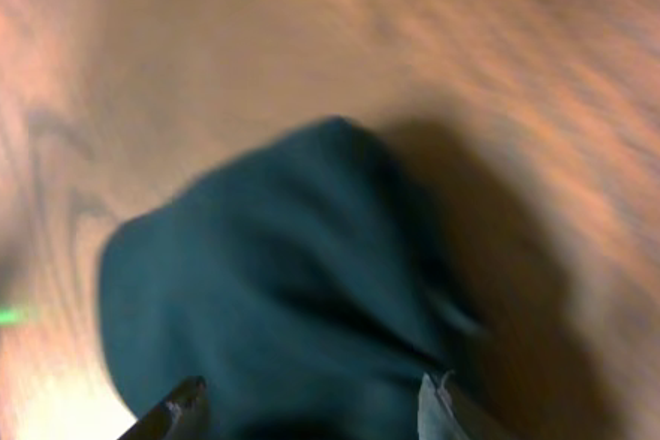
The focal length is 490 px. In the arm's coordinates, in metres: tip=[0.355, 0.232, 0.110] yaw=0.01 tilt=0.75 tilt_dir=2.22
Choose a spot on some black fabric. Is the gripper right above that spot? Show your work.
Black fabric: at (277, 288)
Spot straight below the gripper: (429, 370)
Gap right in the image ≈ -0.059 m
Gap up in the image ≈ 0.029 m
Image right, in the arm's axes = (cos(yaw), sin(yaw)) = (cos(0.01), sin(0.01)) = (1.000, 0.010)
Image up, in the arm's axes = (-sin(yaw), cos(yaw)) = (-0.010, 1.000)
Move = gap right · image right + gap up · image up = -0.059 · (1.000, 0.010) + 0.029 · (-0.010, 1.000) = (-0.059, 0.028) m
Target = tip + move = (0.355, 0.232) + (-0.059, 0.028) = (0.296, 0.260) m
Distance to move = √((-0.059)² + 0.028²) = 0.065 m
Lined up (within 0.02 m)? 0.065 ≥ 0.02, so no
